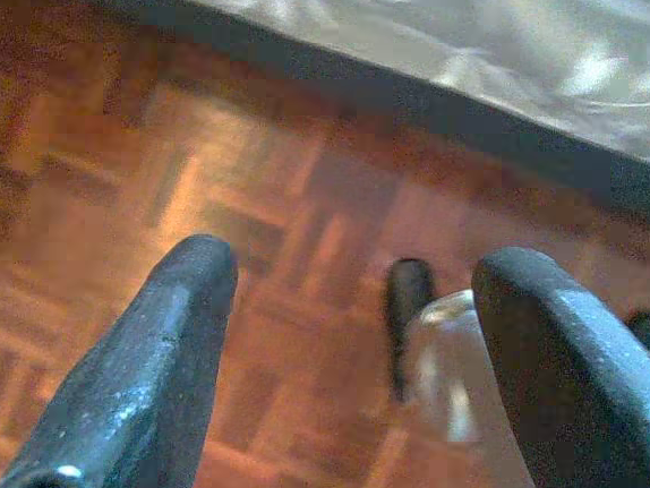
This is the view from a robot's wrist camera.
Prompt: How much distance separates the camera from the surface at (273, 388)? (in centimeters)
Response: approx. 66.5 cm

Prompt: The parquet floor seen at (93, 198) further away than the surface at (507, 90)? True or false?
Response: true

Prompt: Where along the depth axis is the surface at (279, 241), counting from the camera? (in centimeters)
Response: approx. 66.3 cm

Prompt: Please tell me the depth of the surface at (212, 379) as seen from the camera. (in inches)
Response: approx. 3.2 in

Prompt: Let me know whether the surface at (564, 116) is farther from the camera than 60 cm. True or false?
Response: false

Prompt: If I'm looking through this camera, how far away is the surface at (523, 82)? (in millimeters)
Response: approx. 368 mm

